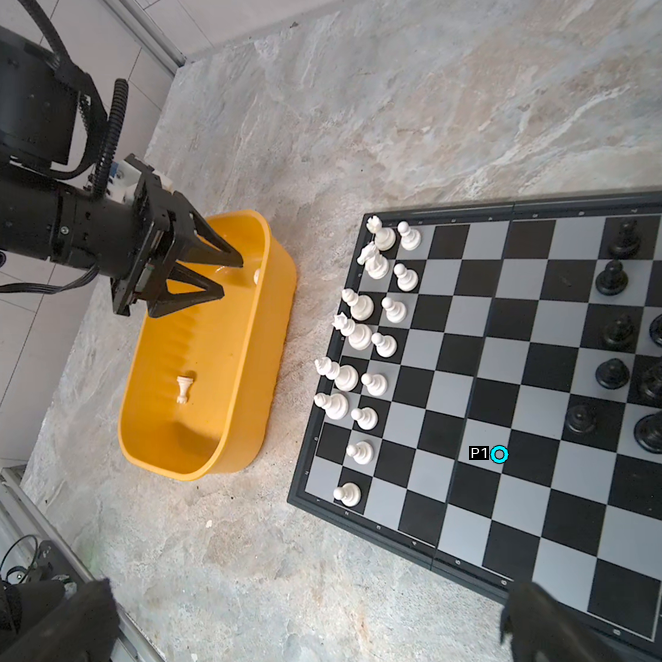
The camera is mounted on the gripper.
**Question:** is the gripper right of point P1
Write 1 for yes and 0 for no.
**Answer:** 0

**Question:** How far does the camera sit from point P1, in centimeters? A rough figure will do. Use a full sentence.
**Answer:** Along the camera's viewing axis, point P1 is 26 cm out.

